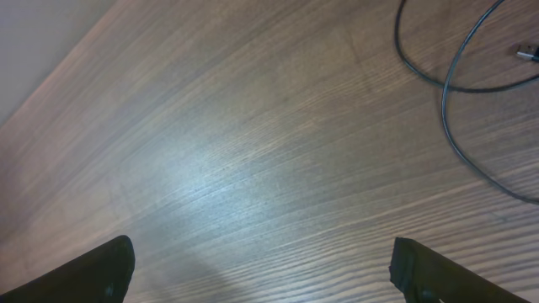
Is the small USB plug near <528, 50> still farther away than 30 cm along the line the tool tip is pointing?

No

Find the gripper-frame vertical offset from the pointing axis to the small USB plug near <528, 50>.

Up 5.1 cm

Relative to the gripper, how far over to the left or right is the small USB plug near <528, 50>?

Right 24.1 cm

